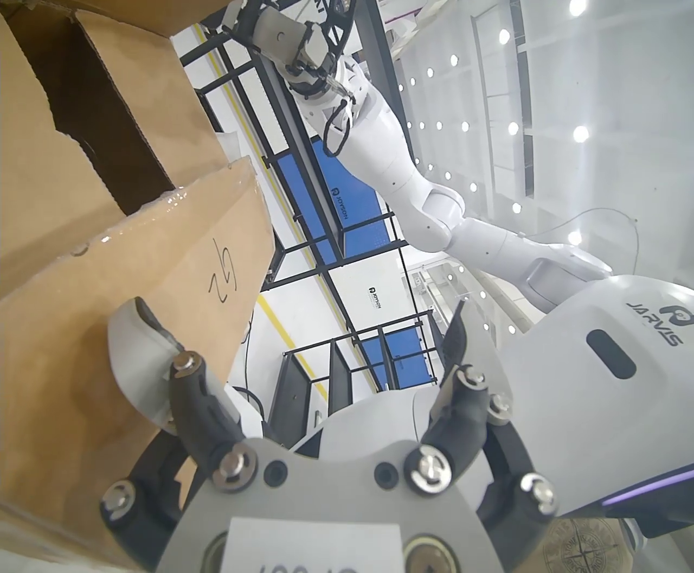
Prompt: Tell me how far into the scene pixel (376, 18) sits, measured from the camera. Use feet.
Response: 2.1 feet

Prompt: Report the depth value at pixel (278, 146). Use feet.
Response: 9.1 feet

Prompt: Camera-to-pixel (342, 323) range in feet?
Response: 12.0 feet

Prompt: Report the depth value at pixel (567, 198). Use feet.
Response: 13.5 feet

Prompt: Compute the depth of pixel (268, 6) in camera coordinates. Use feet.
Response: 0.8 feet

Prompt: Depth of pixel (508, 140) from the viewer in feet?
Response: 15.7 feet

